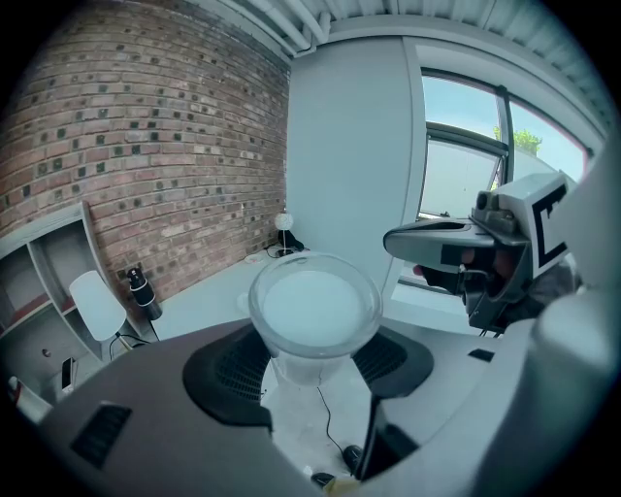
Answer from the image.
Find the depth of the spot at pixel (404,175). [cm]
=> 87 centimeters.
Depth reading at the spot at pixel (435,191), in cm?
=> 116 centimeters.
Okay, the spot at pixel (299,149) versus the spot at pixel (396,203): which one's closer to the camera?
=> The spot at pixel (396,203).
